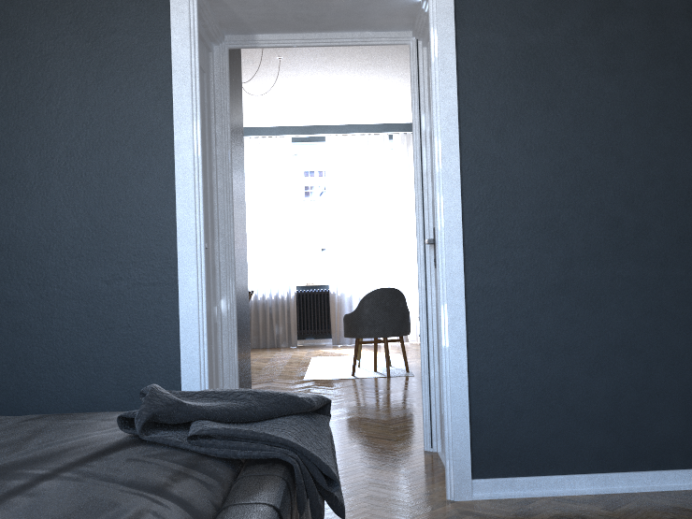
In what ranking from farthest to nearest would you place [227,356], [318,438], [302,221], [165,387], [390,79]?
[302,221], [390,79], [227,356], [165,387], [318,438]

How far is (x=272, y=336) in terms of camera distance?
10.9 meters

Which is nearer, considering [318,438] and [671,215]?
[318,438]

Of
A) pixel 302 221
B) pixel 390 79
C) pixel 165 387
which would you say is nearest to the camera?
pixel 165 387

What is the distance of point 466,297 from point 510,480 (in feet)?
2.55

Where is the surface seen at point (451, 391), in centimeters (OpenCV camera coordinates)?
(44, 54, 342)

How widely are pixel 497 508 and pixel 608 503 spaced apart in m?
0.44

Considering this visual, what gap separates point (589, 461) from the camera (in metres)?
3.44

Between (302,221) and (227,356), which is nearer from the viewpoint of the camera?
(227,356)

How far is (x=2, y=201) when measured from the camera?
136 inches

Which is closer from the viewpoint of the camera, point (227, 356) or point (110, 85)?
point (110, 85)

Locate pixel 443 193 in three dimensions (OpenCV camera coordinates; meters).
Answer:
(0.41, -0.28, 3.43)

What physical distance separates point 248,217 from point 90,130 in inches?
293

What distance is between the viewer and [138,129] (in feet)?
11.4

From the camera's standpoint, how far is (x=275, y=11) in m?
4.01

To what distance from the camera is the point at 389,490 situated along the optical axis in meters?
3.63

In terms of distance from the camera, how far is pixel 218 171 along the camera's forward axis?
4.37 metres

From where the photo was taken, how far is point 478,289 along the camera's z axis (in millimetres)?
3452

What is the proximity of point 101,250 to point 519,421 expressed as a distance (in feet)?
6.14

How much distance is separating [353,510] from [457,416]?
564 millimetres

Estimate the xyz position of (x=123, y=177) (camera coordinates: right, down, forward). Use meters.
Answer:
(-0.91, -0.34, 3.46)

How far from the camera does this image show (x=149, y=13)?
137 inches

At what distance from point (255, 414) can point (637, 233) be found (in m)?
2.11
